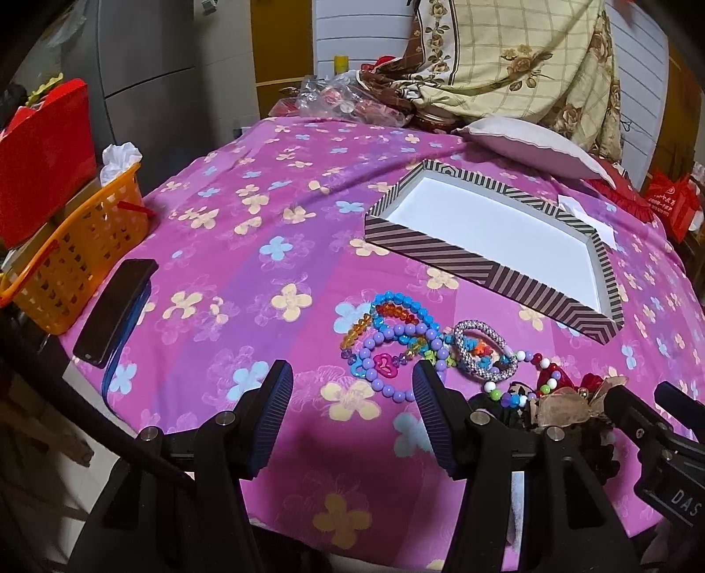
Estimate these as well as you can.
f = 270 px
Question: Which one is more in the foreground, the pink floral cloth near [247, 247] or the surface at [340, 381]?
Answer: surface at [340, 381]

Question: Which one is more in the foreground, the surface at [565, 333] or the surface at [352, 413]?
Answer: surface at [352, 413]

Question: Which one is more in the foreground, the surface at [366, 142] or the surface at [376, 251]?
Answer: surface at [376, 251]

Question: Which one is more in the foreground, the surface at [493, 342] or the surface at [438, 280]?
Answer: surface at [493, 342]

